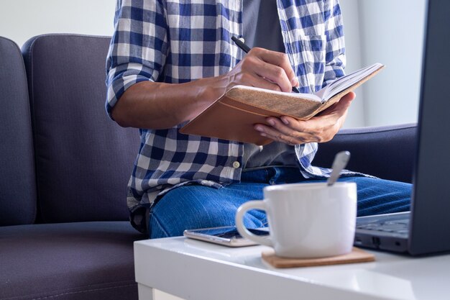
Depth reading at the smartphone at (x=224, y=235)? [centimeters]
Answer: 104.1 centimetres
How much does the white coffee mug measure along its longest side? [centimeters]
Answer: 11.0 centimetres
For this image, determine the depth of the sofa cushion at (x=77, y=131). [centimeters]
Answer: 180.0 centimetres
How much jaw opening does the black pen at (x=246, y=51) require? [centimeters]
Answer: 0.9 centimetres
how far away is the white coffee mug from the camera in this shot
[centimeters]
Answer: 84.3 centimetres
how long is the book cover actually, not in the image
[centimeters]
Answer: 27.7 centimetres
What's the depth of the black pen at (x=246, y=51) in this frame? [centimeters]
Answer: 145.1 centimetres
